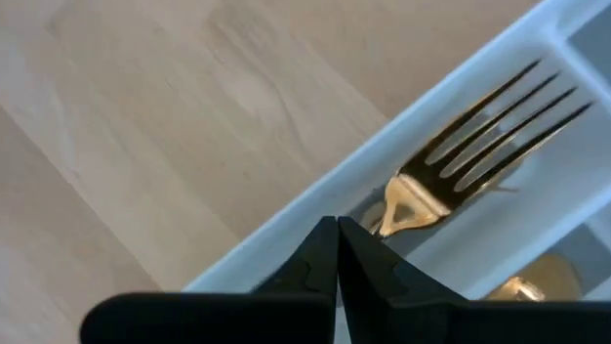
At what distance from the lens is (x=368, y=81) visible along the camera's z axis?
0.158 m

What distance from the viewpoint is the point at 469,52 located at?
0.153 meters

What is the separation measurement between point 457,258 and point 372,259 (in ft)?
0.276

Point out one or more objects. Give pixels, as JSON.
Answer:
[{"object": "gold fork", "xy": [470, 139]}]

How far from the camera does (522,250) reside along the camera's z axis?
0.136 m

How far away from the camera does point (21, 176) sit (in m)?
0.174

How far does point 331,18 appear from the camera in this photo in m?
0.163

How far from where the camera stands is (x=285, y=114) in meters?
0.161

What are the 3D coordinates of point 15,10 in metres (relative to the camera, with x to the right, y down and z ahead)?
(-0.169, -0.094, 0.184)

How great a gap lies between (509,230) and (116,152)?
197 mm

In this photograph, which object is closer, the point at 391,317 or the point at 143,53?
the point at 391,317

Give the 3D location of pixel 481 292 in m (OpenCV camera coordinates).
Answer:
(0.076, 0.052, 0.135)

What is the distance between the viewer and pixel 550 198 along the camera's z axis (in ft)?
0.454

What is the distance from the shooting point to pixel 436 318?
4.3 centimetres

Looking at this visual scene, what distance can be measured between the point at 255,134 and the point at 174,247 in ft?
0.233

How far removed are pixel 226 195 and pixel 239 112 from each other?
1.70 inches

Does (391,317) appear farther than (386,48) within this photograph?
No

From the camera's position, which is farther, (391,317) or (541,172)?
(541,172)
